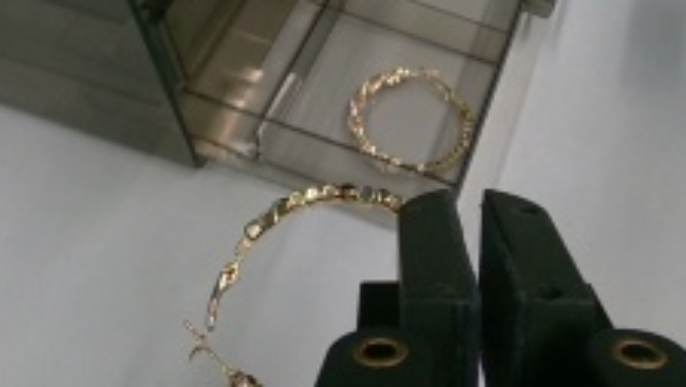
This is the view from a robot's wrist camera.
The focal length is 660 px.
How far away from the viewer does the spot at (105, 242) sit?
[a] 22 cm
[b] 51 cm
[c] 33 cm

[a]

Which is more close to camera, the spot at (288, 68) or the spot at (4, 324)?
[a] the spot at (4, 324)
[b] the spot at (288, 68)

[a]

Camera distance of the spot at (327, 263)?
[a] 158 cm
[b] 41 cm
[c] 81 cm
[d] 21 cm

[d]

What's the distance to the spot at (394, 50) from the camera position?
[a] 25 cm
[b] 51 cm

[a]

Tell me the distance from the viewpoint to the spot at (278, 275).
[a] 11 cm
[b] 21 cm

[b]

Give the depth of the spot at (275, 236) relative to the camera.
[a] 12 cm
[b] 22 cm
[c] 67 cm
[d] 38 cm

[b]

